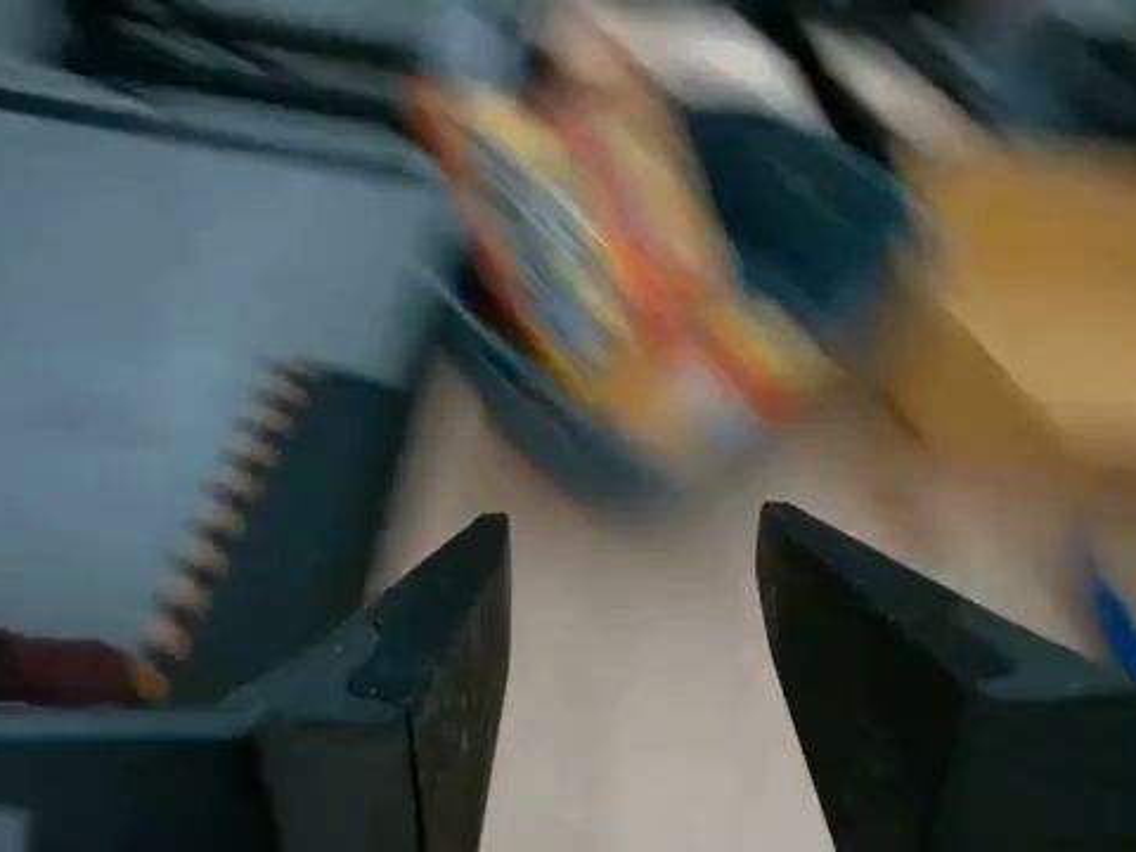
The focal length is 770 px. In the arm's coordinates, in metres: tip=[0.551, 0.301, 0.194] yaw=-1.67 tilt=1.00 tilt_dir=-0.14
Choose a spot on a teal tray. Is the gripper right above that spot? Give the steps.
Teal tray: pixel (607, 457)
Going straight down, the gripper lands at: (546, 816)
Error right in the image: about 0.023 m
Error up in the image: about 0.133 m
Image right, in the arm's axes = (cos(yaw), sin(yaw)) = (cos(-1.67), sin(-1.67)) = (-0.099, -0.995)
Image up, in the arm's axes = (-sin(yaw), cos(yaw)) = (0.995, -0.099)
Move = error right * image right + error up * image up = 0.023 * (-0.099, -0.995) + 0.133 * (0.995, -0.099) = (0.130, -0.036) m
New position = tip + move = (0.551, 0.301) + (0.130, -0.036) = (0.681, 0.265) m
Distance to move = sqrt(0.130^2 + (-0.036)^2) = 0.135 m
Lined up (within 0.02 m)? 0.135 >= 0.02, so no
